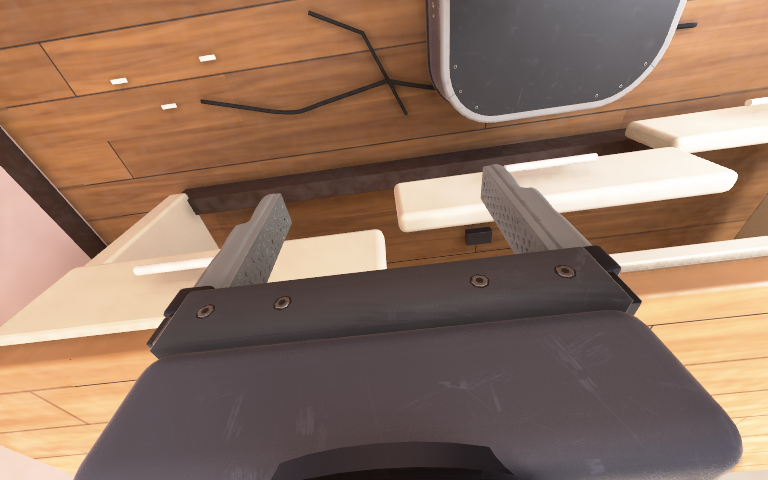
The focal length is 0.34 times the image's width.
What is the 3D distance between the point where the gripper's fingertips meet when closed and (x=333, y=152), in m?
0.85

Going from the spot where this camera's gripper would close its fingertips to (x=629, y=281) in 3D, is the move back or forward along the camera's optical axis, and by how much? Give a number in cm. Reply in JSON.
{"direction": "forward", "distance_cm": 21.2}

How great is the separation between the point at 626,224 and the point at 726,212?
0.39 m

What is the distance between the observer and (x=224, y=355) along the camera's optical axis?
0.207ft

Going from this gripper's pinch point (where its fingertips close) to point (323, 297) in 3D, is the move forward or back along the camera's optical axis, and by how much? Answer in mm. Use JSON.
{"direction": "back", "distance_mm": 88}

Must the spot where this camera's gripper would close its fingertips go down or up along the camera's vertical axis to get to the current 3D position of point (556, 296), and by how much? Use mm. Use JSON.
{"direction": "down", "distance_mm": 38}

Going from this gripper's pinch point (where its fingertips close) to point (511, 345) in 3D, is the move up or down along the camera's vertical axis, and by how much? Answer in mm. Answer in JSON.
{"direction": "down", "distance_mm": 46}

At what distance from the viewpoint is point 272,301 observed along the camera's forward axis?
0.07 m

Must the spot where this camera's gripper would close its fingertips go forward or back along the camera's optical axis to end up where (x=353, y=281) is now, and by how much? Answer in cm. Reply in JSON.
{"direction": "back", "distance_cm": 8.5}

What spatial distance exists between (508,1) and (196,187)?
1.05m

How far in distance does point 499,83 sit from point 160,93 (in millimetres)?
933

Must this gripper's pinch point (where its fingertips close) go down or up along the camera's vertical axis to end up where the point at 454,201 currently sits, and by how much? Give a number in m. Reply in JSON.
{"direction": "up", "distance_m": 0.052}

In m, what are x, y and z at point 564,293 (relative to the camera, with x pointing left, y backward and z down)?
(-0.041, -0.065, 0.012)

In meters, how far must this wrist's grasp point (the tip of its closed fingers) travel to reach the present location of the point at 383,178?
0.77

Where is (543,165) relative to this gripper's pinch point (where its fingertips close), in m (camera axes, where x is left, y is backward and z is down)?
(-0.322, -0.414, -0.125)

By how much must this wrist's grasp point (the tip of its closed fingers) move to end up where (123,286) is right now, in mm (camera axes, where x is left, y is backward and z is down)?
(444, -327, 105)

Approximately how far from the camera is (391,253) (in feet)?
4.01

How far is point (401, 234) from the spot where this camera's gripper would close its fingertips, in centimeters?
100.6

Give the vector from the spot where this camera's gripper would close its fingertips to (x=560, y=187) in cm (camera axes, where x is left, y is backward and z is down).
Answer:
(-34.8, -40.0, -7.8)

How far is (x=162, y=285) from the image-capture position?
477mm
